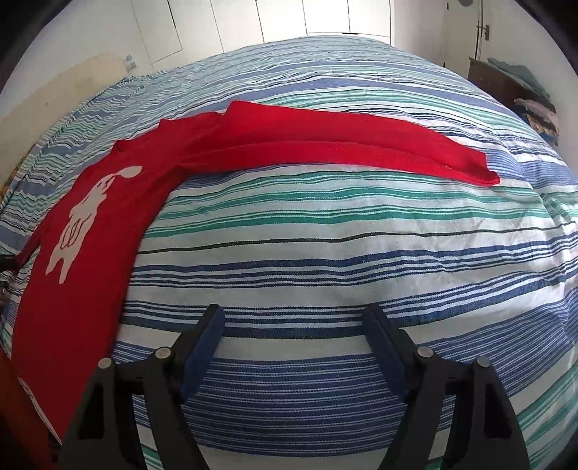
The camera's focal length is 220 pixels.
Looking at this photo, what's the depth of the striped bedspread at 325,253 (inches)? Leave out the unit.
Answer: 5.1
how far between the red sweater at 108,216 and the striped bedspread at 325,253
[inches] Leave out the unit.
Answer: 9.5
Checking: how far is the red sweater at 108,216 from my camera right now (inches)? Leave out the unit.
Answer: 7.6
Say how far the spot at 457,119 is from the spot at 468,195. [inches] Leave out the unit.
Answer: 7.3
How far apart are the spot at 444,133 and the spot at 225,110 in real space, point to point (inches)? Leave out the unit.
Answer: 12.6
